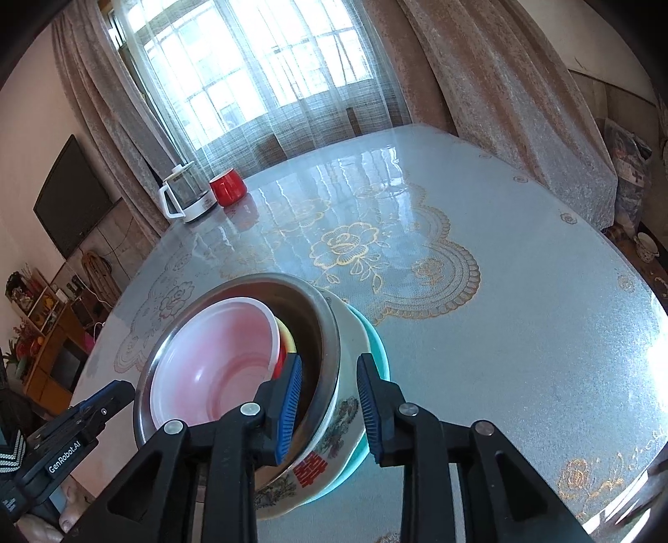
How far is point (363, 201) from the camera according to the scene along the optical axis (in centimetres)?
38.3

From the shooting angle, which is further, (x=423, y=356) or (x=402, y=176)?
(x=402, y=176)

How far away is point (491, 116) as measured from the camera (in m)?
0.565

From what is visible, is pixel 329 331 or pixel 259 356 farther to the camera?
pixel 259 356

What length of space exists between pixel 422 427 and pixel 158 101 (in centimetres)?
141.8

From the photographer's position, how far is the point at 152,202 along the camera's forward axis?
104.0cm

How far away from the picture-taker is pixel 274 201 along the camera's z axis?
1.733 feet

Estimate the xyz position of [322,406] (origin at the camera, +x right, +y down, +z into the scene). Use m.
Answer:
(-0.003, 0.056, 0.117)

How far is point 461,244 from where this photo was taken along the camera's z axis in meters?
0.247

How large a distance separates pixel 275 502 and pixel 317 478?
30 millimetres

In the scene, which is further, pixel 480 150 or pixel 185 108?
pixel 185 108

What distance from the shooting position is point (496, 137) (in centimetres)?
60.1

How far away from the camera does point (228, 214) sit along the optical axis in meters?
0.596

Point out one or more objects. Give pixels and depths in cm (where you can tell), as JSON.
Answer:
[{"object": "steel bowl", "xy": [322, 322], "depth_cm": 14.9}, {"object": "table", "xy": [522, 313], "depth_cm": 16.8}, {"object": "flowered enamel basin", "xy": [340, 422], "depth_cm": 13.4}, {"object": "pink plastic bowl", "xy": [217, 355], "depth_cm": 19.3}, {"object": "teal plate", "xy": [375, 347]}]

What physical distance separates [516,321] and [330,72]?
1.095m

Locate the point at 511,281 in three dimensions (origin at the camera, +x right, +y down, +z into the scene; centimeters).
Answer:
(16.9, -0.9, 19.2)

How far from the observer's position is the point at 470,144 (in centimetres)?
43.8

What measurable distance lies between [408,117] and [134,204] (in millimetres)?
1390
